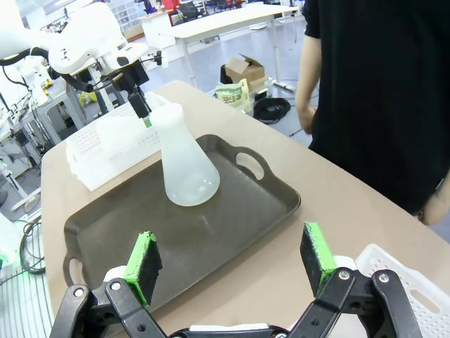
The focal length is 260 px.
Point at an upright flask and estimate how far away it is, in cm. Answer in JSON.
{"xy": [185, 169], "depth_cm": 40.8}
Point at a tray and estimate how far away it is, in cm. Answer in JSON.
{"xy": [172, 236], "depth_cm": 42.1}
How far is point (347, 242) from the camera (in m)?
0.352
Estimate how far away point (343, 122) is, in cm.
48.7
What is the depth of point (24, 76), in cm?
157.3
